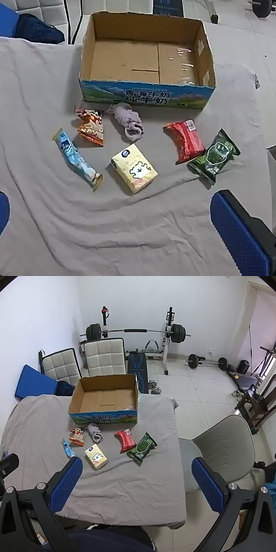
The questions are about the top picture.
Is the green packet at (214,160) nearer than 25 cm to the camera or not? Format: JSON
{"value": false}
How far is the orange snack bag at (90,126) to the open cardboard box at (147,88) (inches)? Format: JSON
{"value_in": 6.4}
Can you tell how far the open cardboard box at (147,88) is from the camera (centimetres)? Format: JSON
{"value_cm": 55.0}
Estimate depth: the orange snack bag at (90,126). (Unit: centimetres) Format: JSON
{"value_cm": 58.0}
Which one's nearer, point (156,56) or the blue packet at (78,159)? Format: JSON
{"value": "blue packet at (78,159)"}
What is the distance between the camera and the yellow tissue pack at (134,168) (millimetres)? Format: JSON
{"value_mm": 545}
